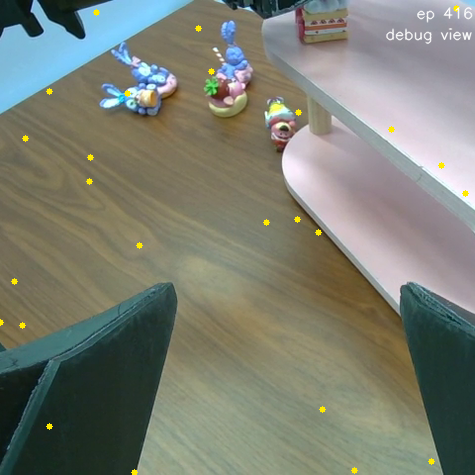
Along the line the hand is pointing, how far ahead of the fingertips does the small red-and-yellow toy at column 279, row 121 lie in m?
About 0.386 m.
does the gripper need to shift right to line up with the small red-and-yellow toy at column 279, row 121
no
